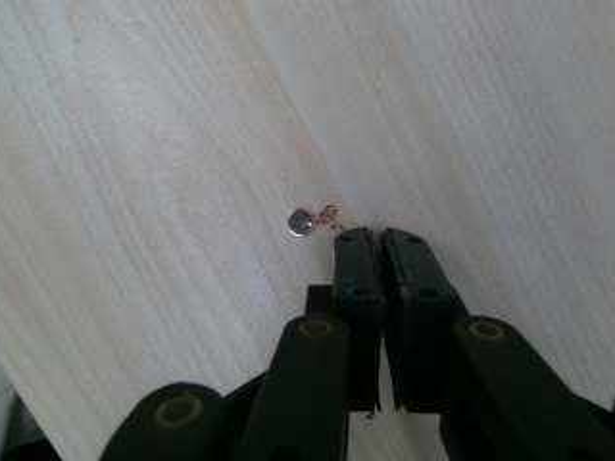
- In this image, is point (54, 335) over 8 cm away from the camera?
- yes
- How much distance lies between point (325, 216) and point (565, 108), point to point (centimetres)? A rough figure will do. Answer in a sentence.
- Between point (325, 216) and point (565, 108), the distance is 7 cm.
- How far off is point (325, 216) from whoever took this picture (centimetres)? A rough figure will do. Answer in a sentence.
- The depth of point (325, 216) is 11 cm.
